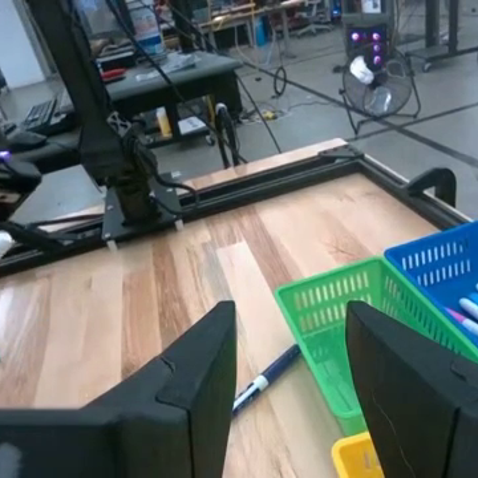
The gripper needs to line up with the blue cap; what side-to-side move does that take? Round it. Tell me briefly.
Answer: Around 8 in right.
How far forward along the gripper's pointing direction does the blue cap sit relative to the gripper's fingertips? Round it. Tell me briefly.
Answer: 11 in more.
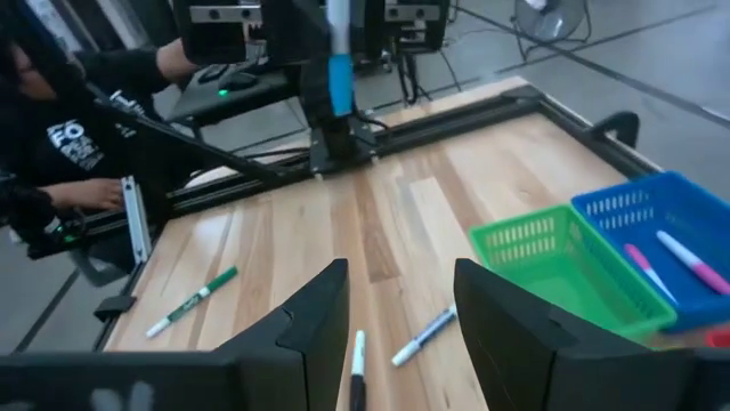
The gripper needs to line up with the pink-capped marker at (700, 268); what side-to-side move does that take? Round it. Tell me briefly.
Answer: Around 12 in right.
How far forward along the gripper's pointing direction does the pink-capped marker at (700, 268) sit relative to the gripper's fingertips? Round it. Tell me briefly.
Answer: 8 in more.
